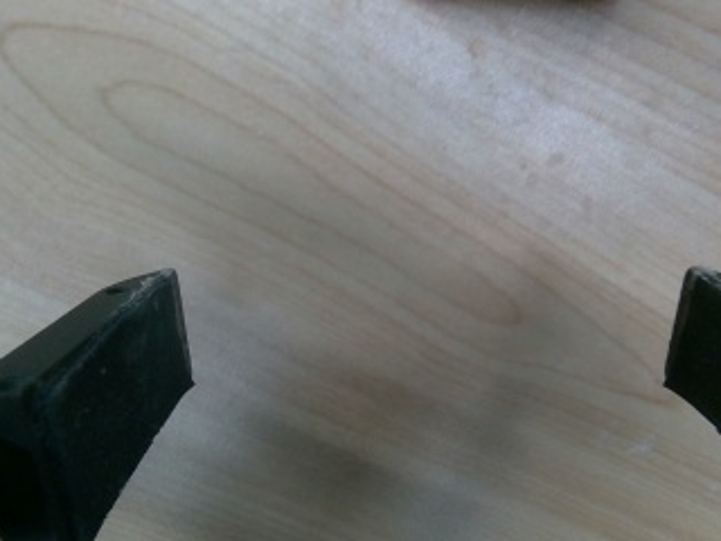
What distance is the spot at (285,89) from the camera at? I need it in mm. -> About 102 mm.
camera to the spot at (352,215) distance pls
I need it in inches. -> About 4.2 in.
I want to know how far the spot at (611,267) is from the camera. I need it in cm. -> About 10.6 cm.
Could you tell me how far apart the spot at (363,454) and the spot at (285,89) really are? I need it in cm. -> About 8.4 cm.
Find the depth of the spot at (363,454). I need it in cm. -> About 11.6 cm.
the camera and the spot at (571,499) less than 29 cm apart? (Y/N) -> Y.
